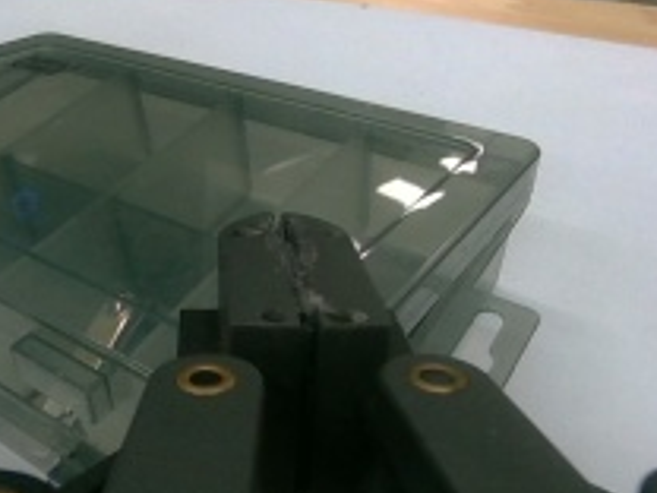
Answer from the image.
[request] Along the viewing direction, how far away is point (626, 371)?
[reply] Around 19.6 cm
[request] Point (390, 118): how much farther than point (472, 260)?
[reply] Around 4.2 cm
[request] Along the viewing direction, how far away is point (118, 23)?
[reply] Around 39.6 cm
[request] Find the depth of point (333, 213).
[reply] Around 19.0 cm
